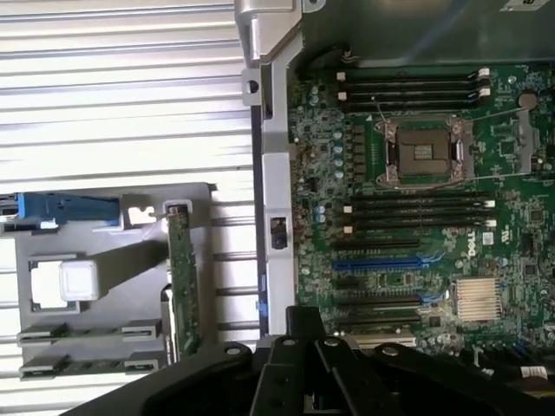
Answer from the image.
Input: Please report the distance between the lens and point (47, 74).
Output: 38.3 cm
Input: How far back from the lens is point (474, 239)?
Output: 36.3 cm
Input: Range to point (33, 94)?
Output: 38.3 cm
